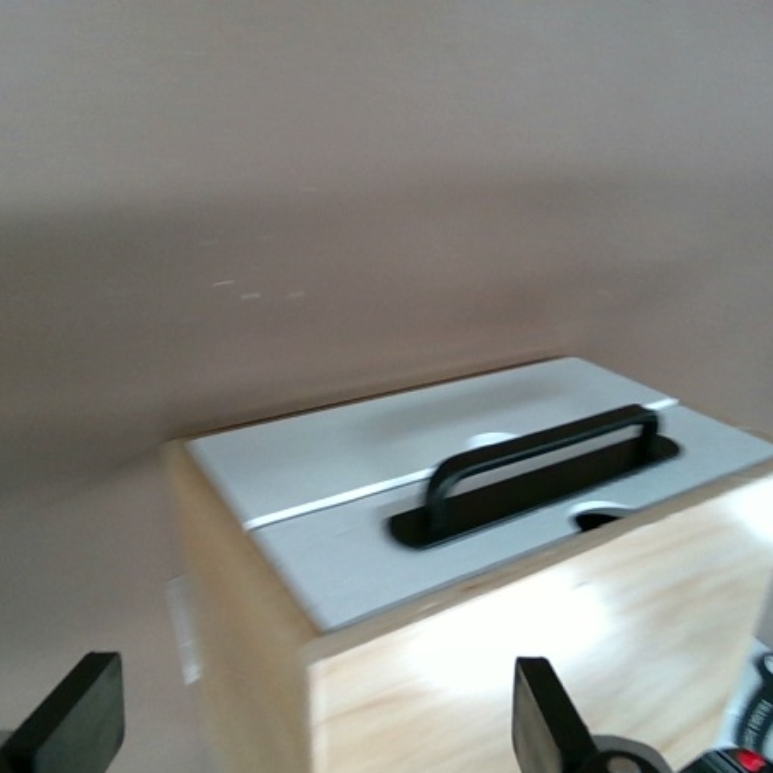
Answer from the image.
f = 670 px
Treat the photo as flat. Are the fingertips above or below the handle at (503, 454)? below
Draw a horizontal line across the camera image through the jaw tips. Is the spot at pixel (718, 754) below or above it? below
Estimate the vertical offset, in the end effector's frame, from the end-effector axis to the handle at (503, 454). 0.029 metres up
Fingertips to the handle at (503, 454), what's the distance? 0.191 metres
